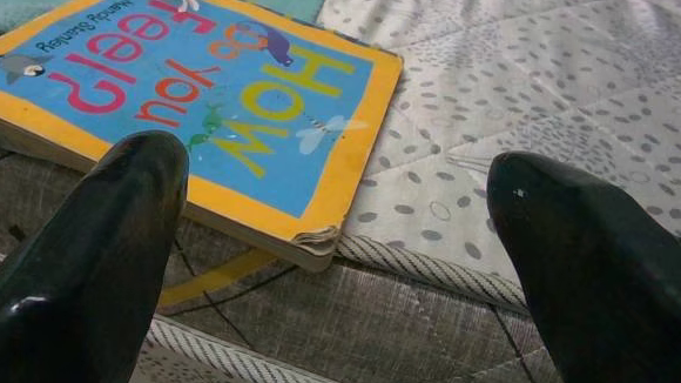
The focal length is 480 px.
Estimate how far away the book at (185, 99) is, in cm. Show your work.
Physical size: about 19.0 cm
Edges: (8, 33), (364, 166)
Size in pixels = sqrt((364 - 8)^2 + (166 - 33)^2) = 380 px
Depth = focal length * physical size / size in pixels = 480 * 19.0 / 380 = 24.0 cm
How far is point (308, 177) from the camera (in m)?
0.21
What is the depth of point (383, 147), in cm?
24.9
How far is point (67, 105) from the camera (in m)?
0.21
